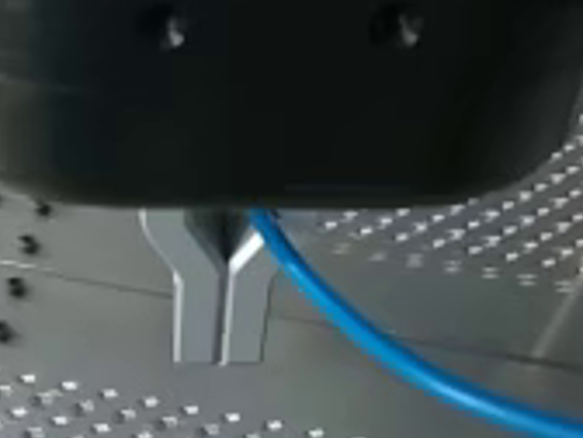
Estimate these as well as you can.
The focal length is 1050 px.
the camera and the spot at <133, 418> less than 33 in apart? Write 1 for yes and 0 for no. 1
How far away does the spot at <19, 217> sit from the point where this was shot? 22.1 in
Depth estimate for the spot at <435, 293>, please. 22.7 in
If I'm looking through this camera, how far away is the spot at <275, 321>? 21.5 in
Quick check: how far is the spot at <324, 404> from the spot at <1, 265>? 7.1 in
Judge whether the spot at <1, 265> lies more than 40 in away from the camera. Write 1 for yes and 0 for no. 0
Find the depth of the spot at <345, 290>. 22.3 in
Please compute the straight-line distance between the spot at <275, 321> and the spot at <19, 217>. 5.9 in
